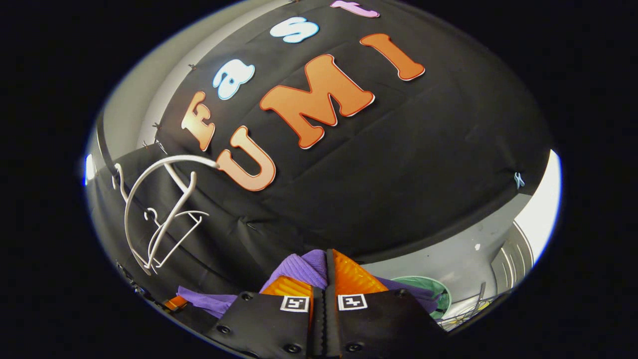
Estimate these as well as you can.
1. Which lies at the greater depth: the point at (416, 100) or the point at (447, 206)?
the point at (447, 206)
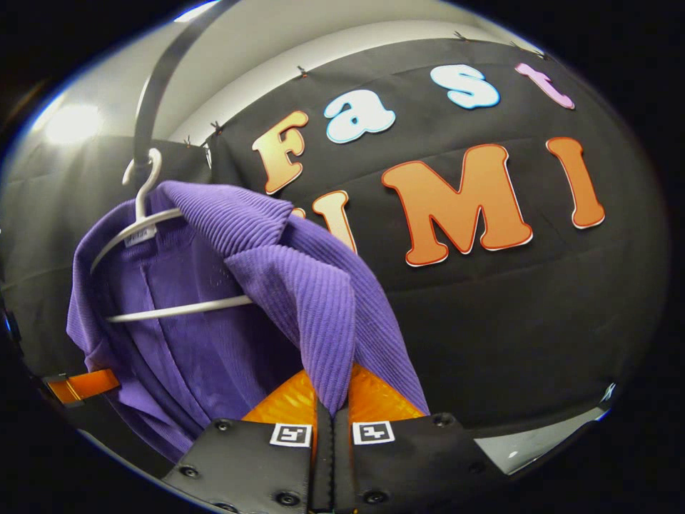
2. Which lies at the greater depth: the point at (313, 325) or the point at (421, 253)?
the point at (421, 253)
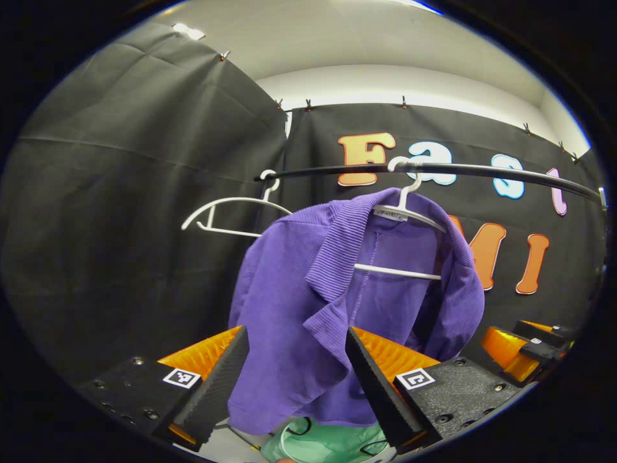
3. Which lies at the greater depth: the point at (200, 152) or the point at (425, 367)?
the point at (200, 152)
